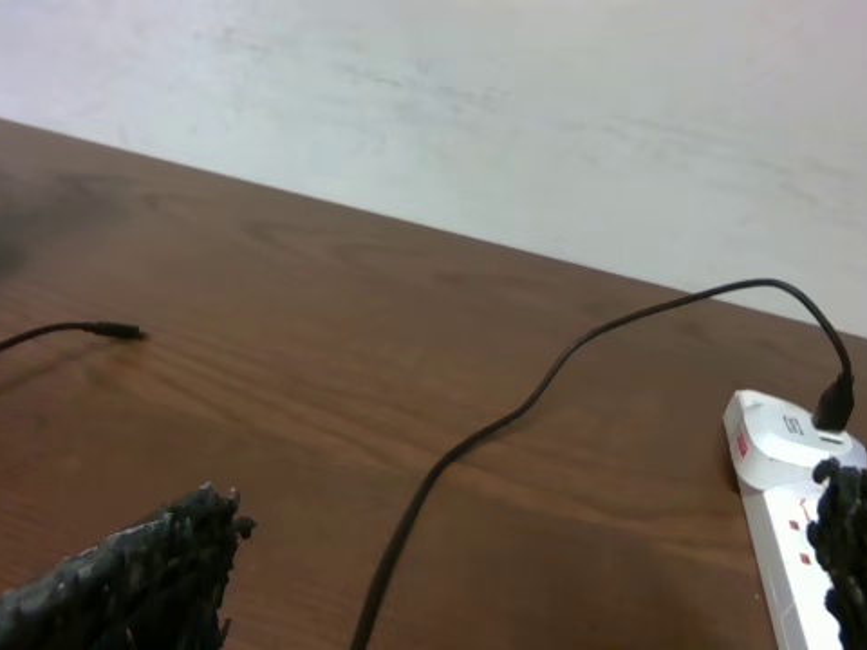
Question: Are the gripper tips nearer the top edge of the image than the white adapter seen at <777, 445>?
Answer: No.

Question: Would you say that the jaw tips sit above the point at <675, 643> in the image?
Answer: Yes.

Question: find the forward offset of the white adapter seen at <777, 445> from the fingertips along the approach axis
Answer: The remaining forward travel before the fingers are even with the white adapter seen at <777, 445> is 19.8 cm.

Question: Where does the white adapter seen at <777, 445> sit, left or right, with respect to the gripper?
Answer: From the hand's current position, the white adapter seen at <777, 445> is to the right.

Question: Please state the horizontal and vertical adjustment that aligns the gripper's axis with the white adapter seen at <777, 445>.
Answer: Aligning the claw with the white adapter seen at <777, 445> in the end effector's frame takes 14.9 cm to the right and 12.7 cm down.

